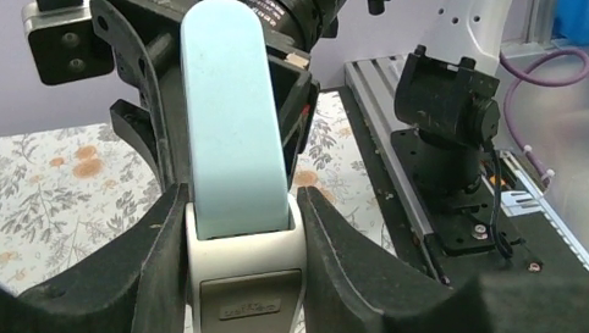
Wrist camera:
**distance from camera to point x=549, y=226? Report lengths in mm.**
It's about 515 millimeters away.

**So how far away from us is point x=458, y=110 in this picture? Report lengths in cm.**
Around 46.4 centimeters.

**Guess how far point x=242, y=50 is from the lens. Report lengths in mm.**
I'd say 132 millimeters.

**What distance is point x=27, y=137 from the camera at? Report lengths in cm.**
Roughly 74.2 centimeters from the viewpoint.

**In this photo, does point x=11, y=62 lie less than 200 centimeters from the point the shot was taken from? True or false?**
true

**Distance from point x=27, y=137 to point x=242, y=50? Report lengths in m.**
approx 0.719 meters

